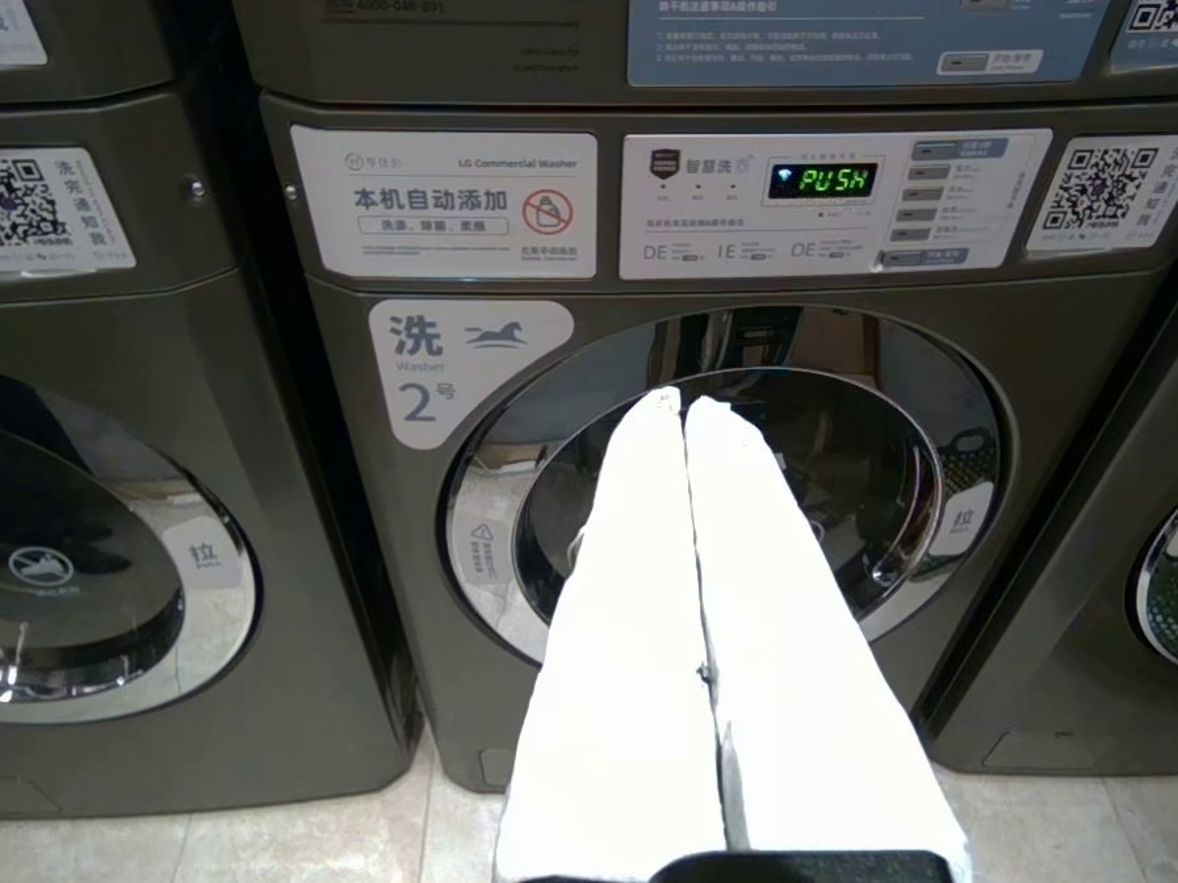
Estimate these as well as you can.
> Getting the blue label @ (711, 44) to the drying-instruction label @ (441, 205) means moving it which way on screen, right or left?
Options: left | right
left
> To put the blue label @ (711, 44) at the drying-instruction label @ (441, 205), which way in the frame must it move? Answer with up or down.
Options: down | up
down
